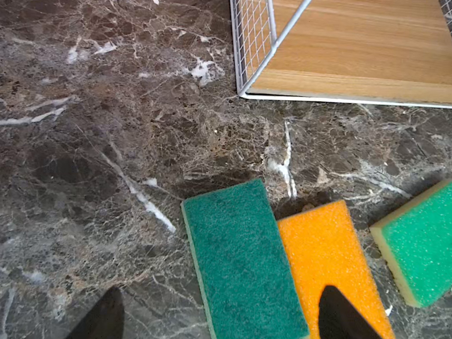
Operator: In a top-to-bottom list of what's in the photo, would the yellow sponge at (326, 258) be placed after the dark green sponge at (255, 317)?
Robot: No.
Operator: Loading items starting from the right side of the image, is the dark green sponge at (255, 317) loaded before or after the table green sponge at (432, 237)?
Robot: After.
Operator: If the yellow sponge at (326, 258) were pushed straight toward the dark green sponge at (255, 317), which way would it move from the camera's view, left or right?
Robot: Left.
Operator: In a mirrored copy of this image, which would be further right, the yellow sponge at (326, 258) or the table green sponge at (432, 237)?
Robot: The yellow sponge.
Operator: Trimming the picture strip by strip from its top, does the dark green sponge at (255, 317) survive longer than the table green sponge at (432, 237)?
Robot: Yes.
